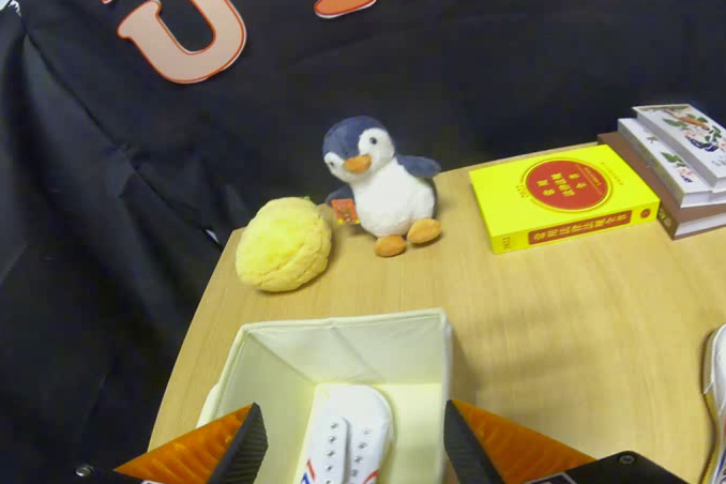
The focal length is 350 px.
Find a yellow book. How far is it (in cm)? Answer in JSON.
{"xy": [569, 193], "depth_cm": 43.0}
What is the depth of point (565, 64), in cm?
46.7
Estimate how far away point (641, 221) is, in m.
0.38
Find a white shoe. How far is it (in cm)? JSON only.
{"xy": [350, 437], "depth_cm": 31.6}
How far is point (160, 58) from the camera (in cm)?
58.0
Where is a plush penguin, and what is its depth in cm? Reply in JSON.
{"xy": [383, 175], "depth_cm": 47.7}
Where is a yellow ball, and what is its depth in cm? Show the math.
Position in the image: (288, 236)
Endpoints: (239, 244), (331, 244)
Size in pixels = 331 − 239 = 92 px
Real size ≈ 14.2 cm
Depth = focal length × real size / size in pixels = 350 × 14.2 / 92 = 54.0 cm
